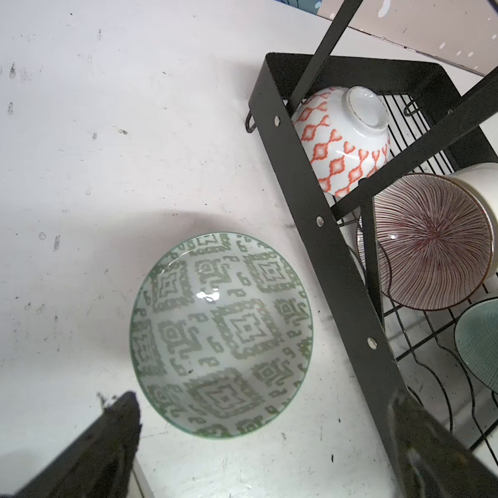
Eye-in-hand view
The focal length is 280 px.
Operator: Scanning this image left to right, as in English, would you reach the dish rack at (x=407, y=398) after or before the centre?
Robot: After.
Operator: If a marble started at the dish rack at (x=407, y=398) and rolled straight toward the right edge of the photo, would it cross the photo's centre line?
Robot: No.
